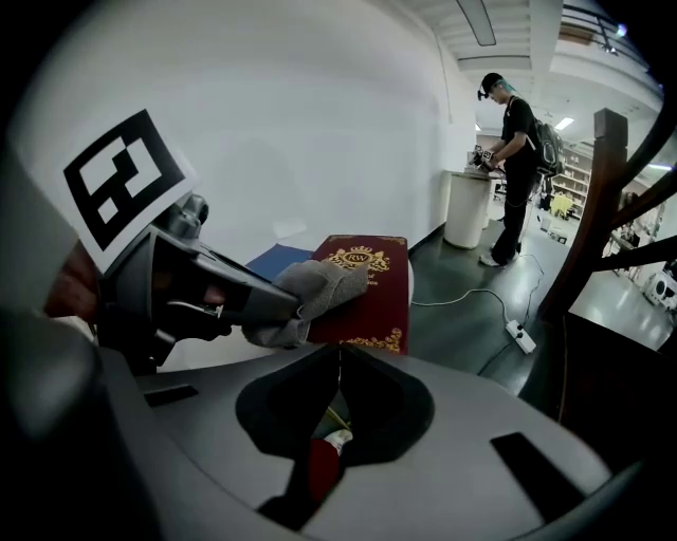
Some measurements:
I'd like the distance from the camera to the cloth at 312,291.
6.4 inches
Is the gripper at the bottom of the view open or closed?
The gripper at the bottom looks closed or nearly closed.
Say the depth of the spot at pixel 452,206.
53.4 inches
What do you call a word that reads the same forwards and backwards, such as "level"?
It is called a palindrome.
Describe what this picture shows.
A fisheye view from a gripper shows another gripper device with a square marker by a grey cloth on a dark red, gold-decorated cover, while a person with a backpack stands in the background of a bright room.
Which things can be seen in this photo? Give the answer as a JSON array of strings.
["grey cloth", "dark red book or folder with gold decoration", "blue flat item", "gripper with a black-and-white square marker", "person wearing a backpack", "white power strip", "cable", "white wall", "dark wooden frame", "shelves"]
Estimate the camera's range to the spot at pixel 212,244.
18.4 inches
